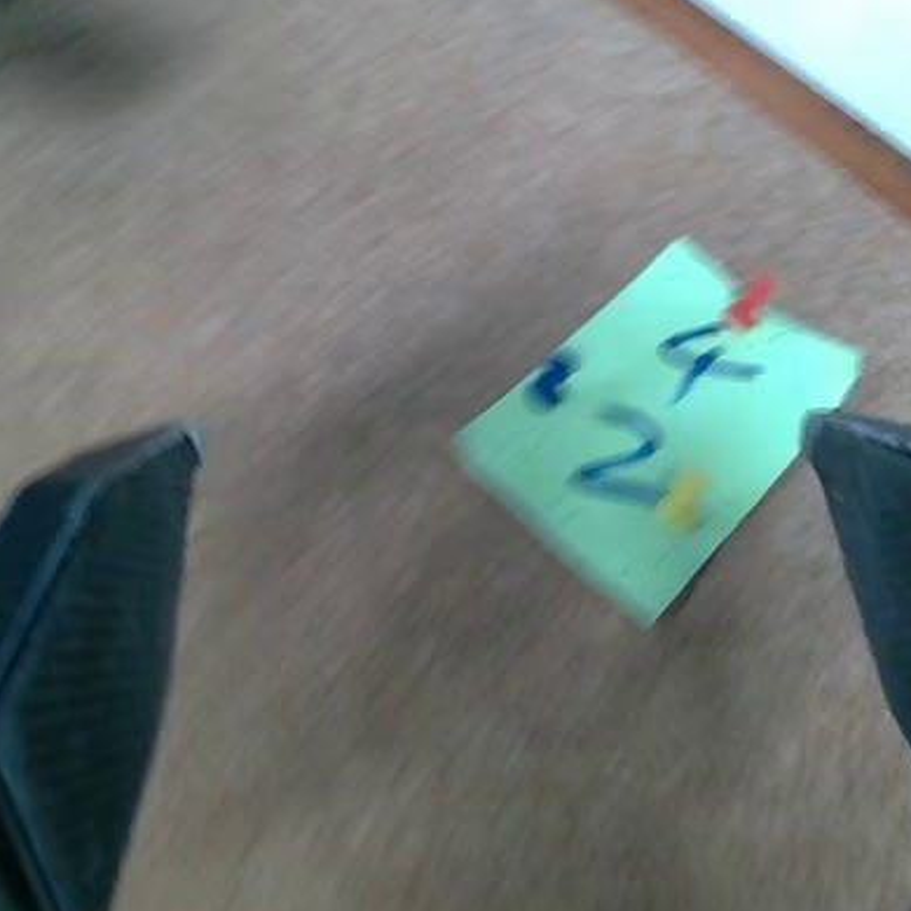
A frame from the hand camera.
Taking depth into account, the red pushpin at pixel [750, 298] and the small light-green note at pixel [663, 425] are 0.042 meters apart.
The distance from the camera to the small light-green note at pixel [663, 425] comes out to 0.190 meters.
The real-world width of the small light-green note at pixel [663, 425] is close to 0.052 meters.
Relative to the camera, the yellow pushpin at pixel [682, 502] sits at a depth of 0.181 meters.
